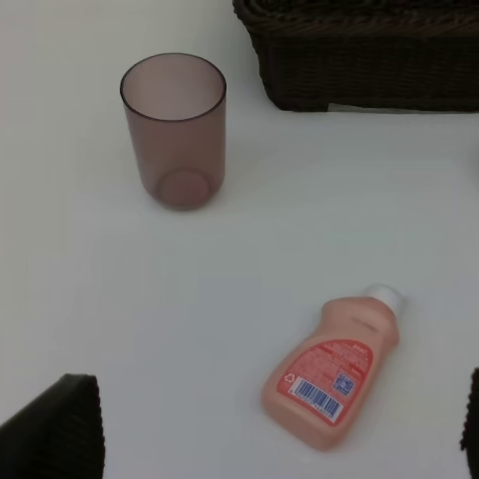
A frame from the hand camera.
[INFO] L/R of the pink bottle at x=315, y=393 w.r.t. gripper: right
[INFO] gripper lateral delta to the dark brown basket at x=448, y=55 (centimeters; positive means right): +14.0
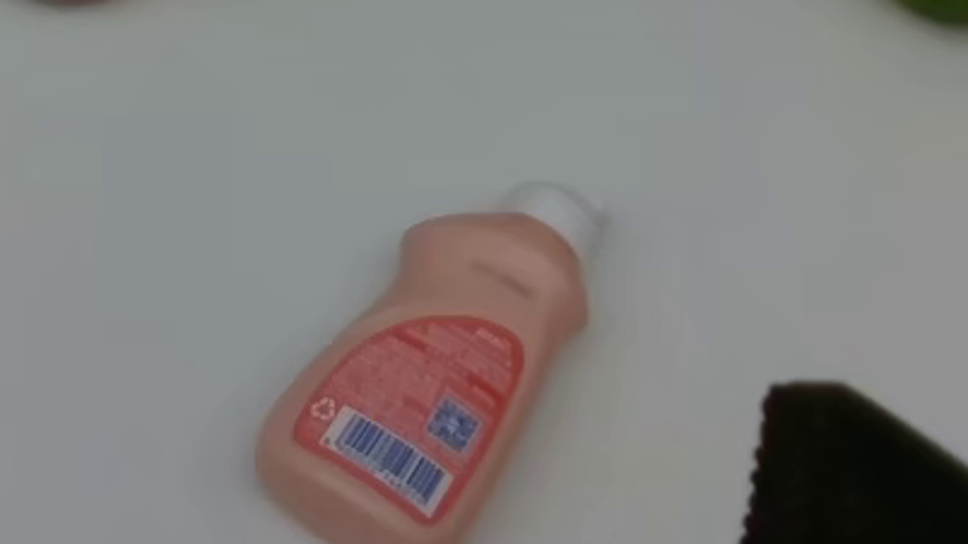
[INFO] L/R of the pink bottle at x=386, y=446 w.r.t. gripper: right
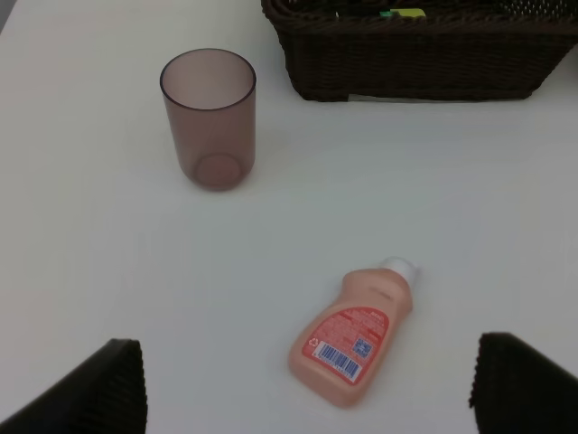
[INFO] L/R of the dark basket at x=476, y=50 w.r.t. gripper: right
